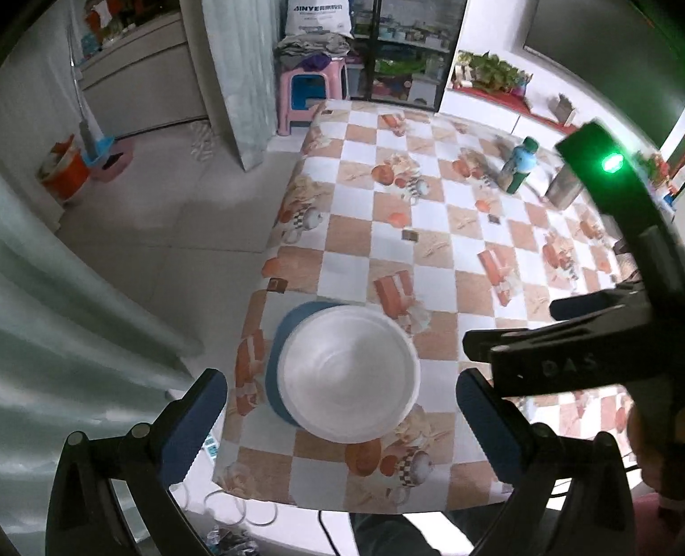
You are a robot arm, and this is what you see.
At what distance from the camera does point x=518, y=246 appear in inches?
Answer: Its depth is about 15.6 inches.
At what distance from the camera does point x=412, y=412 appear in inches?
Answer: Its depth is about 10.9 inches.
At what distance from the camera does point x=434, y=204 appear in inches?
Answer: Its depth is about 16.4 inches.
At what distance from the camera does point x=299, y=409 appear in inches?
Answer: Its depth is about 8.5 inches.
